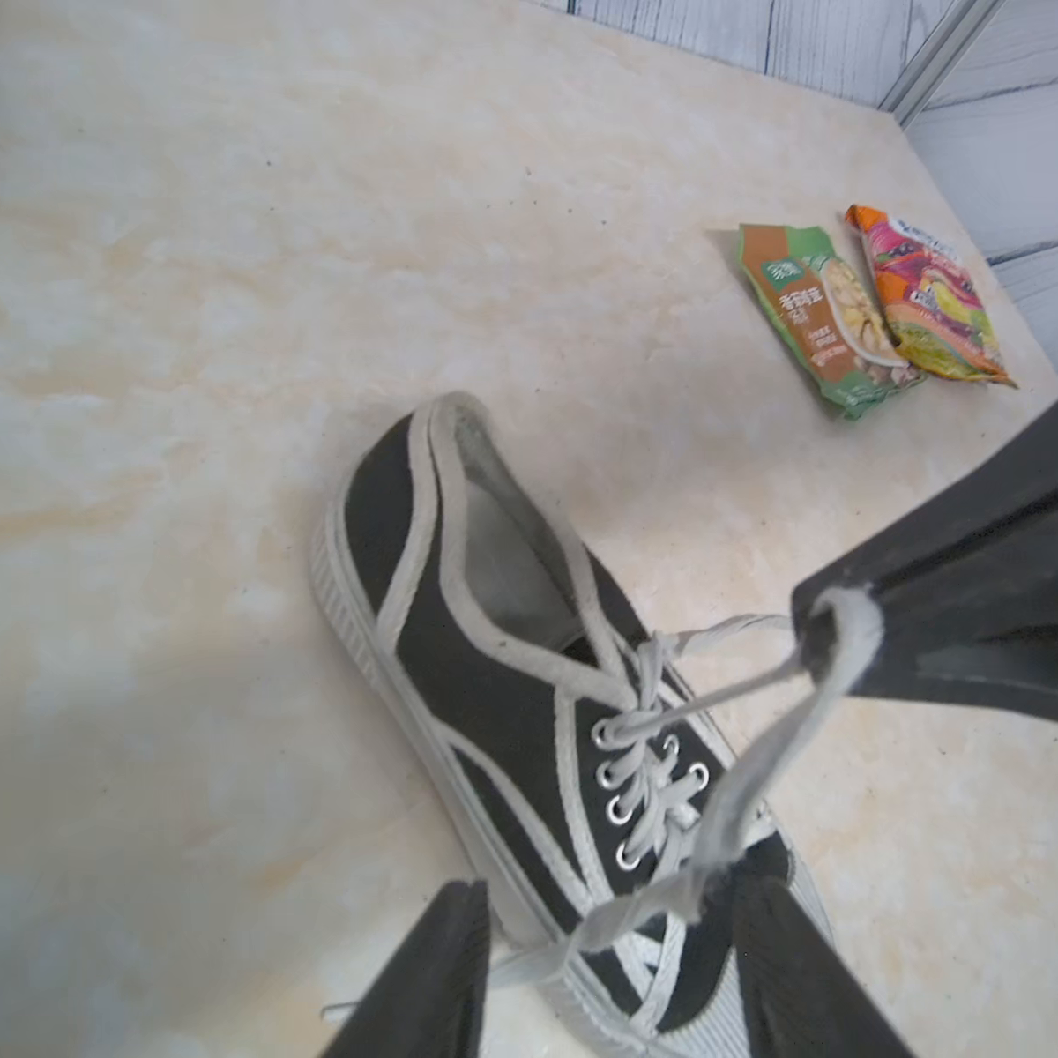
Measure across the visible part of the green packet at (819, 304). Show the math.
True size ~ 14.2 cm
Opposite edges: (770, 226), (881, 402)
Size in pixels = sqrt((881 - 770)**2 + (402 - 226)**2) = 208 px
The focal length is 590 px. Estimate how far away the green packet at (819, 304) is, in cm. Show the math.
Distance from the camera = focal length * true size / size in pixels = 590 * 14.2 / 208 = 40.3 cm
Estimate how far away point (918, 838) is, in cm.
28.7
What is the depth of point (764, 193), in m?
0.47
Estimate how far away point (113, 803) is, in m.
0.17
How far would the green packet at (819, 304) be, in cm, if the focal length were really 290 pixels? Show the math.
Distance from the camera = focal length * true size / size in pixels = 290 * 14.2 / 208 = 19.8 cm
